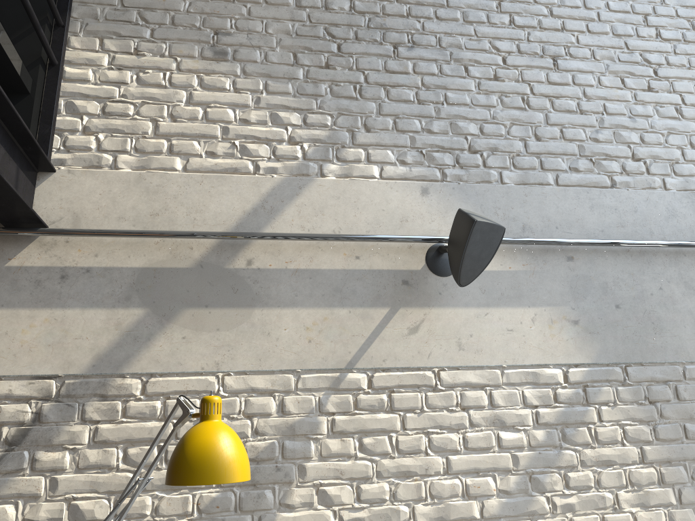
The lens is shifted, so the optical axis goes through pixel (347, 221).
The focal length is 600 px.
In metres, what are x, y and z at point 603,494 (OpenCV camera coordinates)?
(0.97, 1.04, 2.28)

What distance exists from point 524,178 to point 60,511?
86.3 inches

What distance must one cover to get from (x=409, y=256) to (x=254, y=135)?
2.68ft

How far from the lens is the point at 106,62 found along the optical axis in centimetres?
251

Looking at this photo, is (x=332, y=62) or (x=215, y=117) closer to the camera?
(x=215, y=117)

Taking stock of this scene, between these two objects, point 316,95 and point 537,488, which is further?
point 316,95

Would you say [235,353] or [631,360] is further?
[631,360]

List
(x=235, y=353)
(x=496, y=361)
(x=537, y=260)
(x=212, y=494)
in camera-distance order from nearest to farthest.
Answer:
(x=212, y=494) < (x=235, y=353) < (x=496, y=361) < (x=537, y=260)

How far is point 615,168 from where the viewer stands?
2.79 meters

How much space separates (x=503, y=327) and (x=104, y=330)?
1.53 meters

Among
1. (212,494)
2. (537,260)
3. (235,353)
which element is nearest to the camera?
(212,494)

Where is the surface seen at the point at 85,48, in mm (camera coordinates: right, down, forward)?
(-1090, -721, 2503)

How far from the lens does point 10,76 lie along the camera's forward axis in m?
2.16

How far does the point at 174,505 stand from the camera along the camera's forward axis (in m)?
2.01

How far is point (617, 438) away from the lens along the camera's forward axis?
2.36m

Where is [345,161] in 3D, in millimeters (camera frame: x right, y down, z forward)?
(-10, -257, 2551)

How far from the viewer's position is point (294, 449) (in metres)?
2.13

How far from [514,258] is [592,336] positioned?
17.8 inches

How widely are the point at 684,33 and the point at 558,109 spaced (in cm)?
95

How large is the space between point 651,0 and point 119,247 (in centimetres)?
293

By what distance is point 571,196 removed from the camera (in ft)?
8.84

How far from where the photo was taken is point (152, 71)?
2.53 m

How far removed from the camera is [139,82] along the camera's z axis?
8.20ft
